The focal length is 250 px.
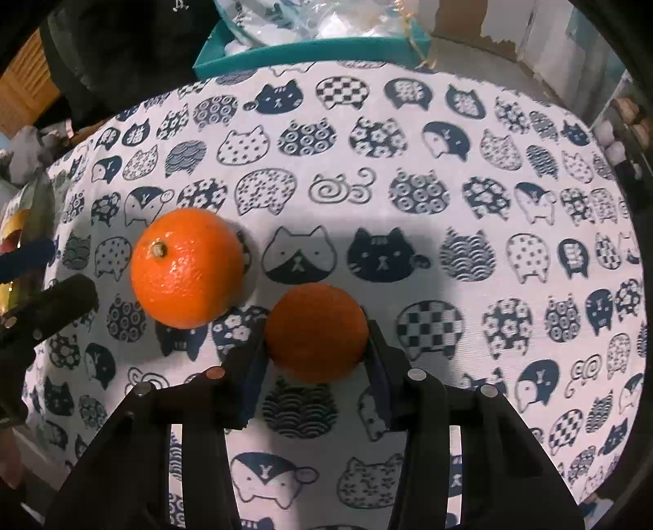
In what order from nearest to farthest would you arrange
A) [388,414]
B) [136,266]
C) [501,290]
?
[388,414] → [136,266] → [501,290]

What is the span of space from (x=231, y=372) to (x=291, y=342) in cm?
2.7

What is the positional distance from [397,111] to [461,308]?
147mm

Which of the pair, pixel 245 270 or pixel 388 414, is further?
pixel 245 270

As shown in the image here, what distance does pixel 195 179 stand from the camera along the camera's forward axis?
0.550 feet

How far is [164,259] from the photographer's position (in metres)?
0.099

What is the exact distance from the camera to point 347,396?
0.120 meters

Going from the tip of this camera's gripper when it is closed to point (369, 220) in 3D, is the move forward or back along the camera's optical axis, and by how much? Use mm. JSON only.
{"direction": "forward", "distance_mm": 20}

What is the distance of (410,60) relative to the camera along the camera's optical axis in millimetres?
257

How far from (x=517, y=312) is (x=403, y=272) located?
8.3 cm

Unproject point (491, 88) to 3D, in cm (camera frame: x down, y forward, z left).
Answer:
(-16.2, 14.6, -16.2)

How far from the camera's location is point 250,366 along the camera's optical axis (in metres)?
0.083

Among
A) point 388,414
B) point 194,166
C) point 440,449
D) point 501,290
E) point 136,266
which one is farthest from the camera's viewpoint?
point 194,166

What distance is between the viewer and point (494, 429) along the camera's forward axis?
4.6 centimetres

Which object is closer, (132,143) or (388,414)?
(388,414)

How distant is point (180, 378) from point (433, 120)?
0.829 ft

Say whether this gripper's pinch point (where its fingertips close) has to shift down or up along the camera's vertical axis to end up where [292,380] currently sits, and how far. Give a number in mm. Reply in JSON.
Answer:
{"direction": "down", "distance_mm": 26}

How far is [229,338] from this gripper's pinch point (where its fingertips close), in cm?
5.1

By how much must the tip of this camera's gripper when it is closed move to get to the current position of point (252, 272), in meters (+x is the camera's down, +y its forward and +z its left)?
(-0.031, 0.018, 0.039)

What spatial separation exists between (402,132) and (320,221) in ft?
0.303

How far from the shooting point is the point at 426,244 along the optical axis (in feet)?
0.462

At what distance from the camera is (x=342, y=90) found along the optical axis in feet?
0.540

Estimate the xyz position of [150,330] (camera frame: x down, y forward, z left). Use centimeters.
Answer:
(4.5, 13.8, 11.0)

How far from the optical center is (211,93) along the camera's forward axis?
6.88 inches

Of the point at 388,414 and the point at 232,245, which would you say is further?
the point at 232,245

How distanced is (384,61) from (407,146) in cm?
23.8

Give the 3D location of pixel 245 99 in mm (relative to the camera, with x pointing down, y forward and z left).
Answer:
(-138, 172, 59)
